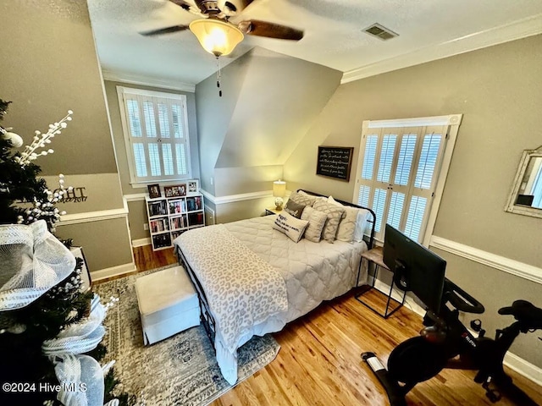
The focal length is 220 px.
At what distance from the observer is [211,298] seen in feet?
5.50

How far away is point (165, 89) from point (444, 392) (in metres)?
4.74

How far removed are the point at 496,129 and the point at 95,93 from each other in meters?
3.39

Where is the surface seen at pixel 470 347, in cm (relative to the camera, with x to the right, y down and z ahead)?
(133, 97, 144)

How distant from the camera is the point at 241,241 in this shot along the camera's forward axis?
2.45 metres

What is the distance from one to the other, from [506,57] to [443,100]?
0.44m

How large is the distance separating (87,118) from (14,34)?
2.19 ft

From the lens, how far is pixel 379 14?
58.7 inches

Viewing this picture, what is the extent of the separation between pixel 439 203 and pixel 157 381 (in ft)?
9.45

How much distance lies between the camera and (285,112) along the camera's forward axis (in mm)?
3068

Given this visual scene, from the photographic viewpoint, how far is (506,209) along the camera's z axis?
173 centimetres

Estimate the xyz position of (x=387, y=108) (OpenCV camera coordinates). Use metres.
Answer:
(1.31, -1.06, 2.42)

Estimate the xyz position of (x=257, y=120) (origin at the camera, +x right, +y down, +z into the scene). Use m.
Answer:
(-0.18, -1.15, 3.02)

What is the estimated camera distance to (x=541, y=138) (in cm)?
155

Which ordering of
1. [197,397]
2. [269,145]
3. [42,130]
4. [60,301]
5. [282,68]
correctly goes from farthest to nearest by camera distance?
1. [269,145]
2. [282,68]
3. [42,130]
4. [197,397]
5. [60,301]

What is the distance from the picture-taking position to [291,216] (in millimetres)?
2740

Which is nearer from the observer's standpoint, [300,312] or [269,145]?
[300,312]

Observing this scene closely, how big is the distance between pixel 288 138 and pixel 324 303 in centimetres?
250

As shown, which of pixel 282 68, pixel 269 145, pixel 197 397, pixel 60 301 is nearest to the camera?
pixel 60 301

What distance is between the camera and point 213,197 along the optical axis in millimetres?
3691

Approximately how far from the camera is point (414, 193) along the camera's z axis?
7.41ft

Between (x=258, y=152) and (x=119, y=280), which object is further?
(x=258, y=152)

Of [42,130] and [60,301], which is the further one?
[42,130]
